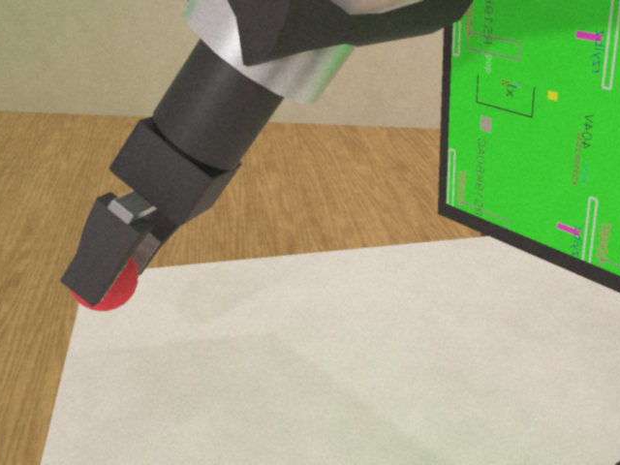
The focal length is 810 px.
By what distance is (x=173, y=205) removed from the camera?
0.424m

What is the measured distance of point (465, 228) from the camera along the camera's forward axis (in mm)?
2471

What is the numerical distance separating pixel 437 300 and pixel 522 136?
190mm

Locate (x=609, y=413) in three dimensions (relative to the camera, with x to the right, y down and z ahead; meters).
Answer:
(0.190, 0.114, 0.506)

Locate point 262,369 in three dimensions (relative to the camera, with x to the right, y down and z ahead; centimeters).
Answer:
(-3.3, 9.6, 56.6)

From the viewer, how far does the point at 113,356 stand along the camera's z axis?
1.932 feet

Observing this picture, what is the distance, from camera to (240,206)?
2691 millimetres

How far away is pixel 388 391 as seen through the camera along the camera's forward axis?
1.759 feet

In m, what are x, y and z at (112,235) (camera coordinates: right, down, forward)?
(-0.101, 0.002, 0.416)

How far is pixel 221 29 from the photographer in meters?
0.377

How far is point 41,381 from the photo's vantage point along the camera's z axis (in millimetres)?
1809

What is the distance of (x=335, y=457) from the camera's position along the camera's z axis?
47.9 cm

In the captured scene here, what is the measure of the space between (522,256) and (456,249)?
59 millimetres

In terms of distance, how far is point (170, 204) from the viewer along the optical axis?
0.425 m
